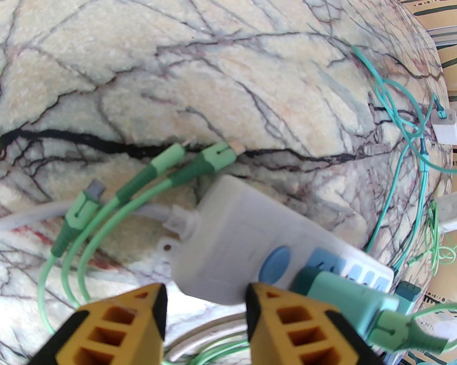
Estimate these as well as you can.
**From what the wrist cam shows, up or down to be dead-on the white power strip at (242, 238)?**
up

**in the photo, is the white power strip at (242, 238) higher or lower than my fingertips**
higher

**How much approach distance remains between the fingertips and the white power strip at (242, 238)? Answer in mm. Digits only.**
5

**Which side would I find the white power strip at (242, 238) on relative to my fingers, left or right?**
right

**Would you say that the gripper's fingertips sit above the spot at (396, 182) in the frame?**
no

